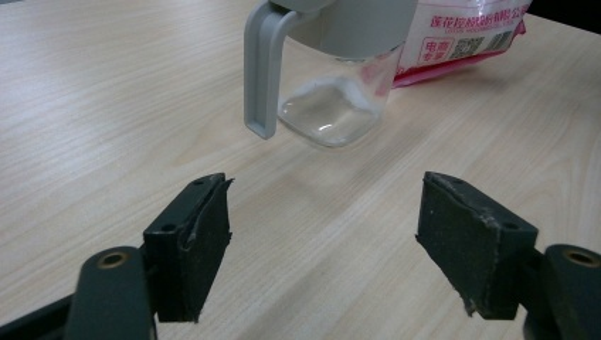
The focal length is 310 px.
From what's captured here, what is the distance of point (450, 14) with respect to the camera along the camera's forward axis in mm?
244

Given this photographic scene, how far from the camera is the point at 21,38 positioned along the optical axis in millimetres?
294

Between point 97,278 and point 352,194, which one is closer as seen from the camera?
point 97,278

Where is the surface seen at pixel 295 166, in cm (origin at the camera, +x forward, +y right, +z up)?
(20.3, -0.3, 0.2)

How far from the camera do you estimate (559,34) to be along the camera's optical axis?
1.306 feet

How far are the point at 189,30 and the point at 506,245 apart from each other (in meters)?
0.356

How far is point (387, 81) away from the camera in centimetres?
20.6

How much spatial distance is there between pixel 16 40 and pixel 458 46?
40.7cm

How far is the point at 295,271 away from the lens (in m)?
0.154

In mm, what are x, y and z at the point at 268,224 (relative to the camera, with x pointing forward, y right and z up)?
(171, -18, -30)

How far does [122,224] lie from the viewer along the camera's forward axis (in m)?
0.165

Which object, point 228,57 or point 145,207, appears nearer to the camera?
point 145,207

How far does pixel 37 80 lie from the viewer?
0.819 feet

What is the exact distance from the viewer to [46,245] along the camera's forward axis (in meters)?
0.153

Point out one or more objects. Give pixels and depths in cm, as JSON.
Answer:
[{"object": "jar", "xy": [339, 106], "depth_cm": 21.0}]

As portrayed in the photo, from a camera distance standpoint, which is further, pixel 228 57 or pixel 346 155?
pixel 228 57

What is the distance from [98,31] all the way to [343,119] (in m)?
0.281

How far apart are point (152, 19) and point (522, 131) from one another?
1.273 feet
